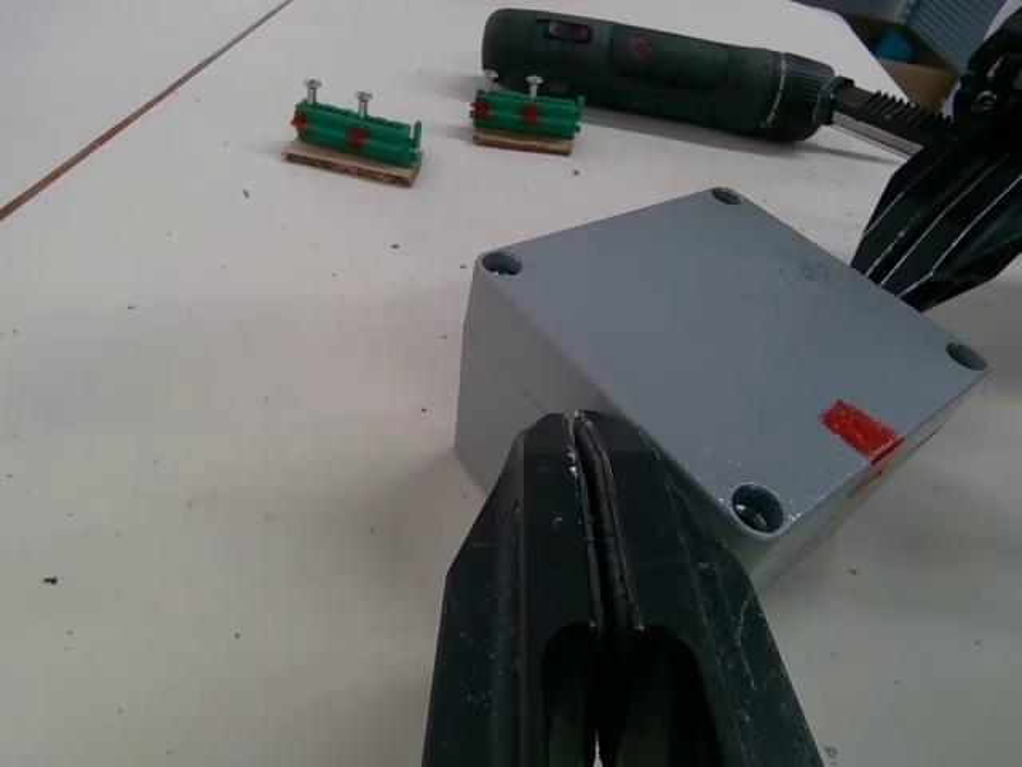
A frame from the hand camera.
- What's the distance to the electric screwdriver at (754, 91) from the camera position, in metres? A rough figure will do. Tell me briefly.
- The camera sees the electric screwdriver at (754, 91) at a depth of 0.29 m.
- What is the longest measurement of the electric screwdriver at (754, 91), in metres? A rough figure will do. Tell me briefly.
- The estimate for the length of the electric screwdriver at (754, 91) is 0.16 m.
